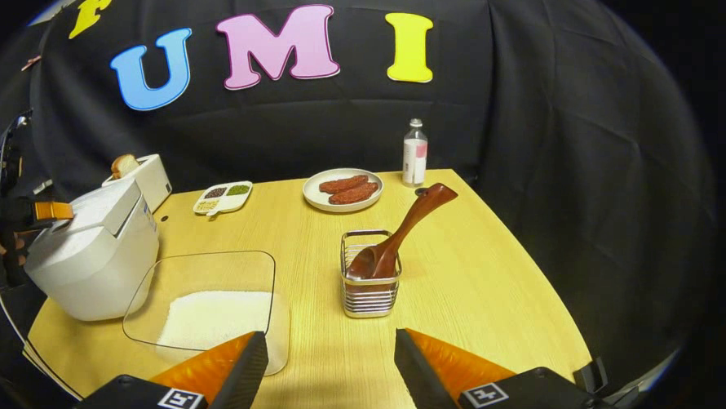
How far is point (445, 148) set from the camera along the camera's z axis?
2.963ft

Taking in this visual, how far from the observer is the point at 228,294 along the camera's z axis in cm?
34.3

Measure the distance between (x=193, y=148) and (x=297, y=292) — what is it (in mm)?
666

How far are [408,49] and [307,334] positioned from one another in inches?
34.70

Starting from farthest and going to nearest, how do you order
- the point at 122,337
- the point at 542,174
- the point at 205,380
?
the point at 542,174 → the point at 122,337 → the point at 205,380

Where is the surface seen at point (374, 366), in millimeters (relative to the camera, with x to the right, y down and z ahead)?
(22, 216, 253)

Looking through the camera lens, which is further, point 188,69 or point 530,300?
point 188,69

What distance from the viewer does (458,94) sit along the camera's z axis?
800 mm

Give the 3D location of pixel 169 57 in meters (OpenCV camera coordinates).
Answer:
(-0.564, -0.544, 0.507)

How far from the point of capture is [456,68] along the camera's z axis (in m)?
0.746

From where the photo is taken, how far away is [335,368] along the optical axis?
0.251m

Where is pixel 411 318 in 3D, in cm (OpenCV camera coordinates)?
(7.1, 17.3, 31.9)

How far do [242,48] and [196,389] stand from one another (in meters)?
0.845

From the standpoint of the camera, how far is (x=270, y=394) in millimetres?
208

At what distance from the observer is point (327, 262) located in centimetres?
43.2

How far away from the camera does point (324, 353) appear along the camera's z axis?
27.1 cm

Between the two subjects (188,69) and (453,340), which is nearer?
(453,340)

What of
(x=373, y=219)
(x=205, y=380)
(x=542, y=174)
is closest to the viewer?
(x=205, y=380)

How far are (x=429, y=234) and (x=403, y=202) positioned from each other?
5.72 inches

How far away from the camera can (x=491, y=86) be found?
800mm

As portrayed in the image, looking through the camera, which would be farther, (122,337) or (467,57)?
(467,57)

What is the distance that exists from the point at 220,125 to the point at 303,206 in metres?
0.423

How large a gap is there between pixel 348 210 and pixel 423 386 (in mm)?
499
